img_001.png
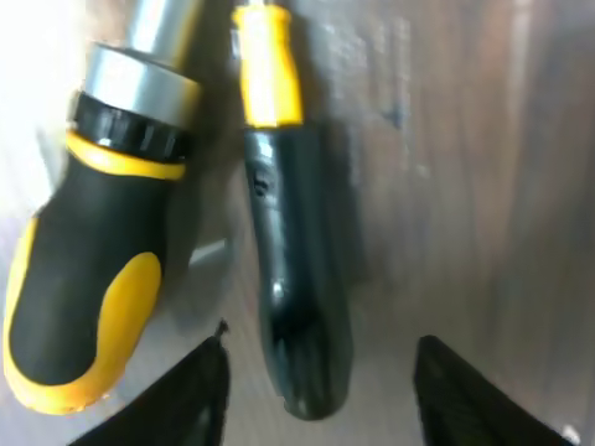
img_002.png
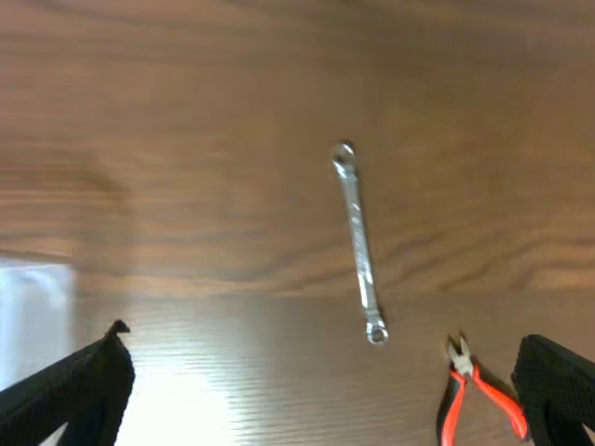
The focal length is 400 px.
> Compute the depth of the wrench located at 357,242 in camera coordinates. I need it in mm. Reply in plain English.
It's 335 millimeters away.
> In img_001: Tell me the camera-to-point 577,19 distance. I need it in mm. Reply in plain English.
It's roughly 88 millimeters from the lens.
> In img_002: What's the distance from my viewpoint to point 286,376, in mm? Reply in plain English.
Maybe 334 millimeters.
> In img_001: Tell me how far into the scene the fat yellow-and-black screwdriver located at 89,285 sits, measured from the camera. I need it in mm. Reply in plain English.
84 millimeters.
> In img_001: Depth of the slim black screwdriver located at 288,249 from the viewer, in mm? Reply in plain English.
Somewhere near 91 millimeters.
